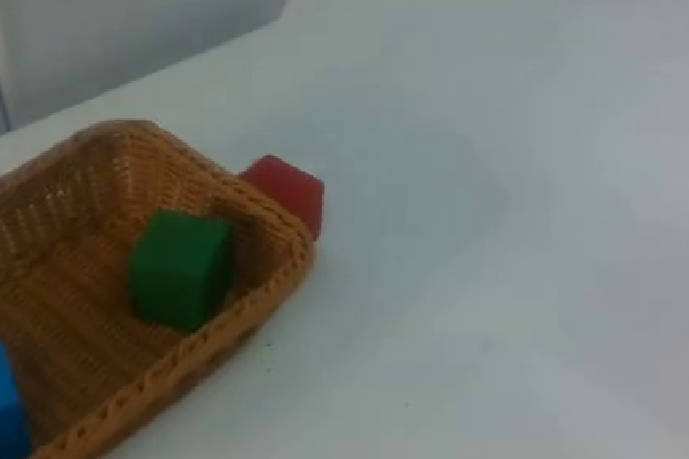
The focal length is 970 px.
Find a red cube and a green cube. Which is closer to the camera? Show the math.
Red cube: pixel (299, 190), depth ≈ 62.7 cm
Green cube: pixel (181, 260), depth ≈ 56.4 cm
Comparison: 56.4 < 62.7
Answer: green cube
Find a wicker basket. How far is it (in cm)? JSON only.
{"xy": [18, 265], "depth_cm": 63.2}
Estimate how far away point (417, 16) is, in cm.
85.3
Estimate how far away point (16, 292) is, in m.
0.624
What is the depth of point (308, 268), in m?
0.557
